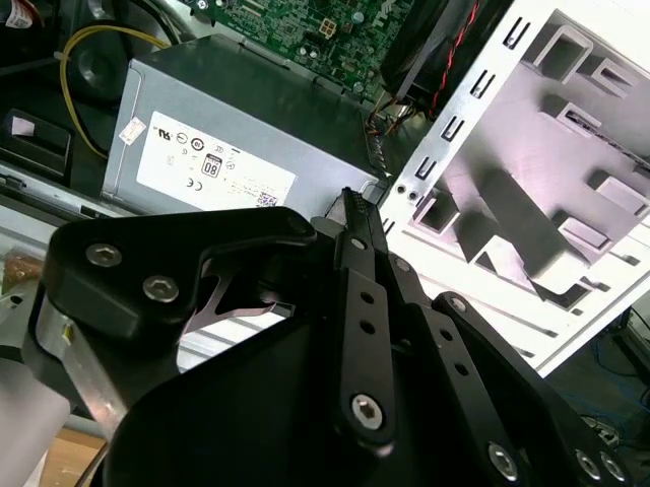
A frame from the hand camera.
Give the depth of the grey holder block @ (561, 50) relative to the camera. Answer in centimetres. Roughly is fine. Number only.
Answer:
29
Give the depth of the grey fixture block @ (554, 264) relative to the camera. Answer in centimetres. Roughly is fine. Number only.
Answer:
25
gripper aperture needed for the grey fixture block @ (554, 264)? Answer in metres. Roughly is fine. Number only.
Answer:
0.03
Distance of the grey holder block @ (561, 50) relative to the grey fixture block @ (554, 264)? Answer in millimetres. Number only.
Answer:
163
